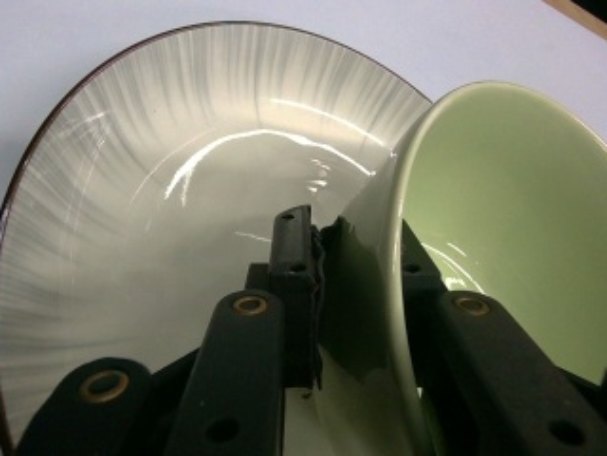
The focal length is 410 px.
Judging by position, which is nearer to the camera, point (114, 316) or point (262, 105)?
point (114, 316)

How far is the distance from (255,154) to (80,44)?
68 mm

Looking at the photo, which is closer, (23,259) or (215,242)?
(23,259)

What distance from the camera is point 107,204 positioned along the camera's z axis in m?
0.108

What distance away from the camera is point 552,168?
120 mm

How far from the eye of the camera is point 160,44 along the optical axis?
0.369 feet

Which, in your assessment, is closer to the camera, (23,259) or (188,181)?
(23,259)

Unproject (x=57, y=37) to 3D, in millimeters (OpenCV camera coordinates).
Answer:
(-80, -62, 133)

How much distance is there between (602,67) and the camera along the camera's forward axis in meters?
0.435

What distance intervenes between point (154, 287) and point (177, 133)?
0.048 m

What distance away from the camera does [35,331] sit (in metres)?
0.083

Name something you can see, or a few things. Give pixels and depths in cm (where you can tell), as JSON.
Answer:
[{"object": "streaked grey-white plate", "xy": [131, 209], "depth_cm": 11.4}, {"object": "green bowl", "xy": [539, 246]}]

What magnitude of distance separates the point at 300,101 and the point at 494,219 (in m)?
0.081

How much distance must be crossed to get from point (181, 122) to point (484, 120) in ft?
0.289

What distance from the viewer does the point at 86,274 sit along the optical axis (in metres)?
0.100

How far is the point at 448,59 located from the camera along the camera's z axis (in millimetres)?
263

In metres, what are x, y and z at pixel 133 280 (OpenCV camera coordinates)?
(-0.046, 0.014, 0.111)

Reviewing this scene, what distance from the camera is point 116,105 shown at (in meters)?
0.107
